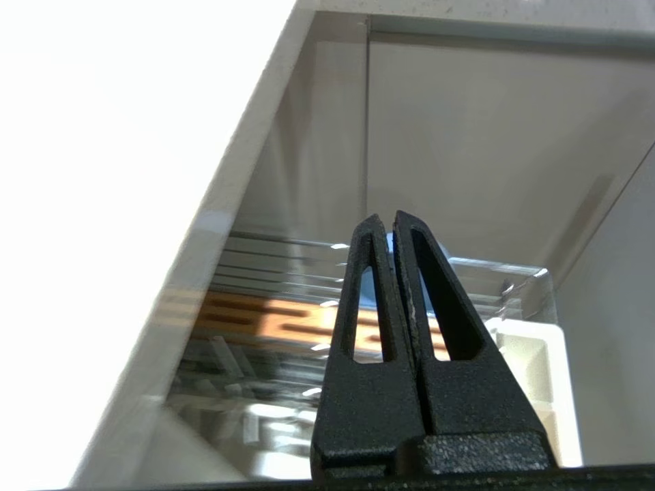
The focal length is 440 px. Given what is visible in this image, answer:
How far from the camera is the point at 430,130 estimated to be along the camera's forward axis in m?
0.483

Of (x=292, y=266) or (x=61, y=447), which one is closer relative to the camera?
(x=61, y=447)

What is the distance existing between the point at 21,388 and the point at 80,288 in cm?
3.8

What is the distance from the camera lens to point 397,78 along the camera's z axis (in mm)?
444

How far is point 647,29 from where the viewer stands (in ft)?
1.127

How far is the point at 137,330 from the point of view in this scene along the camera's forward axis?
15.6cm

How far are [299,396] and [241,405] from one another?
67mm

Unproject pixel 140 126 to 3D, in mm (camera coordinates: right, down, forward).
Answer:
(-95, -61, 233)

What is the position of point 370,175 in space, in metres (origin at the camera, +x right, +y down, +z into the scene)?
(0.053, -0.086, 0.545)

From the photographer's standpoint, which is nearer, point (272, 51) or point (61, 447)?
point (61, 447)

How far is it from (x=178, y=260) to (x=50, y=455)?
7.4cm

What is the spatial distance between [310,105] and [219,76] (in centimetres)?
21.4

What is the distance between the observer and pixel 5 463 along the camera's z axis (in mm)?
131

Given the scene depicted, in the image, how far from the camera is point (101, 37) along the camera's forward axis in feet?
0.989

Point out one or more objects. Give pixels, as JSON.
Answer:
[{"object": "bowl", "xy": [368, 288]}]

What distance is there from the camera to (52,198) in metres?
0.202

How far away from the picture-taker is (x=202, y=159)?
0.213 meters

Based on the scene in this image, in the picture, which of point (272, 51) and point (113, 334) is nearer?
point (113, 334)
